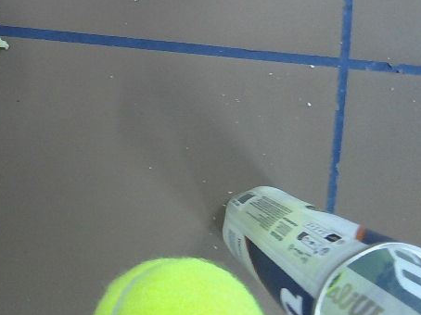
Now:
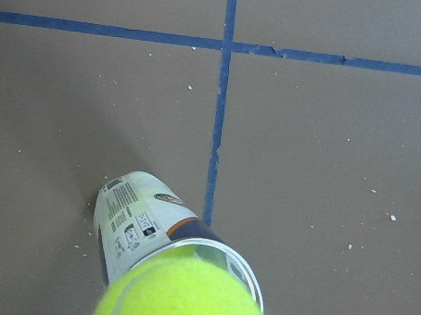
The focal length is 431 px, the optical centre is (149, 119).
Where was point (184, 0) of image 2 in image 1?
[301, 21]
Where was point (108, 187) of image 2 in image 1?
[240, 201]
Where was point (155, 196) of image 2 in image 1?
[308, 208]
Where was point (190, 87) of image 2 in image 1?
[309, 104]
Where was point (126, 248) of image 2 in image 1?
[312, 254]
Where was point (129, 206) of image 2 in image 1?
[286, 216]
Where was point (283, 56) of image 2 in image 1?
[399, 71]
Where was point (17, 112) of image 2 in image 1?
[148, 131]
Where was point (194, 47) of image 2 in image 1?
[312, 65]
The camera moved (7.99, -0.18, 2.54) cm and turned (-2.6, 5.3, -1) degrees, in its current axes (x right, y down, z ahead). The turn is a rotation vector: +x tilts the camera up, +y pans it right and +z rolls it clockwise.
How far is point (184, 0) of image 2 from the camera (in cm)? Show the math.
Same point in image 1: (301, 21)
Lens distortion: small
Without the rotation = (301, 21) rotated by (2.6, -5.3, 1) degrees = (261, 6)
Shift in x = 261 - 184 = 77 px
Pixels from centre = 261 - 149 = 112 px
Depth = (focal length * move right - pixels from centre * move ahead) / shift = (431 * 7.99 - 112 * 2.54) / 77 = (3443.69 - 284.48) / 77 = 3159.21 / 77 = 41.0 cm
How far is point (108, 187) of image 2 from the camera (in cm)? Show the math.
Same point in image 1: (240, 201)
Lens distortion: small
Without the rotation = (240, 201) rotated by (2.6, -5.3, 1) degrees = (197, 181)
Shift in x = 197 - 108 = 89 px
Pixels from centre = 197 - 149 = 48 px
Depth = (focal length * move right - pixels from centre * move ahead) / shift = (431 * 7.99 - 48 * 2.54) / 89 = (3443.69 - 121.92) / 89 = 3321.77 / 89 = 37.3 cm
